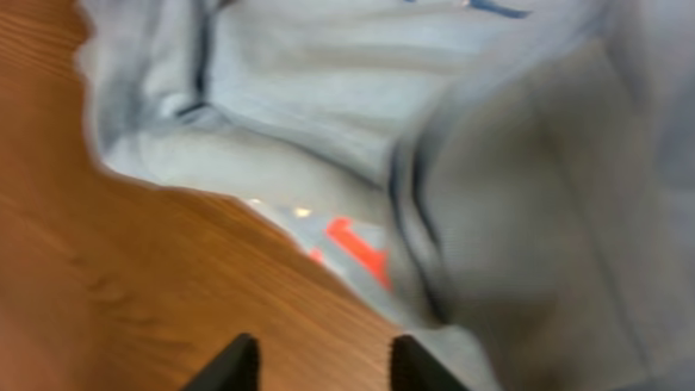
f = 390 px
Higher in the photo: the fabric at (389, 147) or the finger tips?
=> the fabric at (389, 147)
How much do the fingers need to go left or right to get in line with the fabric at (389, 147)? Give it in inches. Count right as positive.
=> +0.8
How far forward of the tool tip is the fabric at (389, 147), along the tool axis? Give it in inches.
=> 1.9
